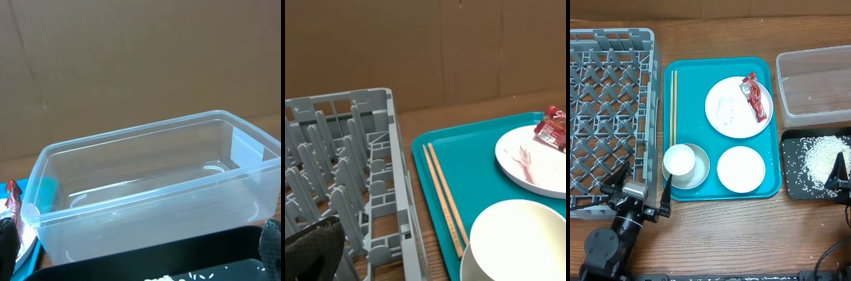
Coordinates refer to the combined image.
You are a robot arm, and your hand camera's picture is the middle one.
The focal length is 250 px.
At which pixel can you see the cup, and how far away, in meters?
(524, 237), 0.178 meters

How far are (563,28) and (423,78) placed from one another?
1.231 feet

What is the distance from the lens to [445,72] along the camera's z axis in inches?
23.23

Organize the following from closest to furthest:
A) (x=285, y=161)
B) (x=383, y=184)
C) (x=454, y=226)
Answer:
(x=454, y=226)
(x=383, y=184)
(x=285, y=161)

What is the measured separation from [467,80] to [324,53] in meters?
0.31

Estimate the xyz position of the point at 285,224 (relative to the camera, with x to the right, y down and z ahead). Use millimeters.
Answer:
(-126, 77, 252)

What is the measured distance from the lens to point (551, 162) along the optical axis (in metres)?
0.37

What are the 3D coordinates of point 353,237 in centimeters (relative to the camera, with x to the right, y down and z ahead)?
(-7.2, 9.9, 27.1)

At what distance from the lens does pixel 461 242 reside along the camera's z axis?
0.922ft

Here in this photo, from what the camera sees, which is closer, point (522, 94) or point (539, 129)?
point (539, 129)

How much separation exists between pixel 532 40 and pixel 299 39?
50.1cm

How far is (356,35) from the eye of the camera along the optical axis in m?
0.52

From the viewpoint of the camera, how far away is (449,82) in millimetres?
603

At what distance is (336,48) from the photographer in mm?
531

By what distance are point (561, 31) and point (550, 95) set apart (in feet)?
0.53

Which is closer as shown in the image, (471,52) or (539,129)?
(539,129)

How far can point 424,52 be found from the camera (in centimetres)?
56.0

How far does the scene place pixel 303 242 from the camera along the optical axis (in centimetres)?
7.9
